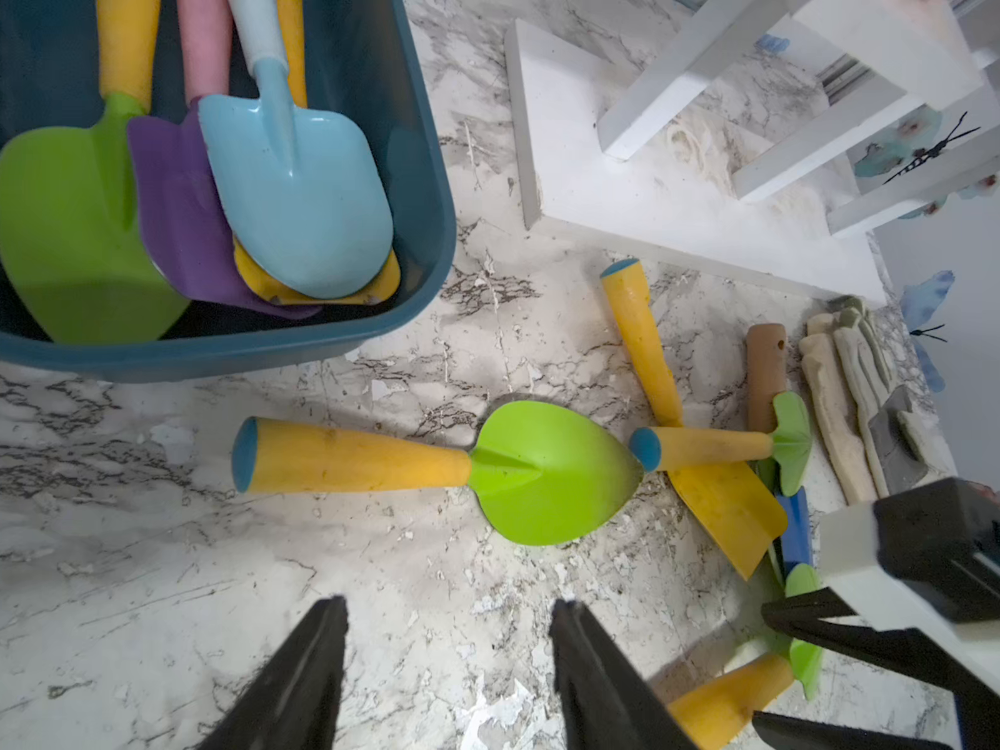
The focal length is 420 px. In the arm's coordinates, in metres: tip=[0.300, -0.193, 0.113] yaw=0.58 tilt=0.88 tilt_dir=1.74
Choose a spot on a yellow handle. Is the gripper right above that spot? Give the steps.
Yellow handle: at (135, 32)
Spot straight below the gripper: (345, 578)
Offset right in the image ≈ -0.108 m
Offset up in the image ≈ 0.204 m
Image right, in the arm's axes = (cos(yaw), sin(yaw)) = (cos(0.58), sin(0.58)) = (0.836, 0.548)
Image up, in the arm's axes = (-sin(yaw), cos(yaw)) = (-0.548, 0.836)
Move = offset right × image right + offset up × image up = -0.108 × (0.836, 0.548) + 0.204 × (-0.548, 0.836) = (-0.202, 0.111) m
Target = tip + move = (0.300, -0.193) + (-0.202, 0.111) = (0.098, -0.082) m
Length of the move = √((-0.202)² + 0.111²) = 0.230 m
Lined up (within 0.02 m)? 0.230 ≥ 0.02, so no
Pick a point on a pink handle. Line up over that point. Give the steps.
Pink handle: at (206, 64)
Spot straight below the gripper: (345, 578)
Offset right in the image ≈ -0.082 m
Offset up in the image ≈ 0.203 m
Image right, in the arm's axes = (cos(yaw), sin(yaw)) = (cos(0.58), sin(0.58)) = (0.836, 0.548)
Image up, in the arm's axes = (-sin(yaw), cos(yaw)) = (-0.548, 0.836)
Move = offset right × image right + offset up × image up = -0.082 × (0.836, 0.548) + 0.203 × (-0.548, 0.836) = (-0.180, 0.125) m
Target = tip + move = (0.300, -0.193) + (-0.180, 0.125) = (0.120, -0.068) m
Length of the move = √((-0.180)² + 0.125²) = 0.219 m
Lined up already (within 0.02 m)? 0.219 ≥ 0.02, so no
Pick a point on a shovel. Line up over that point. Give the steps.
Shovel: at (552, 475)
Spot straight below the gripper: (345, 578)
Offset right in the image ≈ 0.110 m
Offset up in the image ≈ 0.045 m
Image right, in the arm's axes = (cos(yaw), sin(yaw)) = (cos(0.58), sin(0.58)) = (0.836, 0.548)
Image up, in the arm's axes = (-sin(yaw), cos(yaw)) = (-0.548, 0.836)
Move = offset right × image right + offset up × image up = 0.110 × (0.836, 0.548) + 0.045 × (-0.548, 0.836) = (0.067, 0.098) m
Target = tip + move = (0.300, -0.193) + (0.067, 0.098) = (0.367, -0.095) m
Length of the move = √(0.067² + 0.098²) = 0.119 m
Lined up already (within 0.02 m)? 0.119 ≥ 0.02, so no
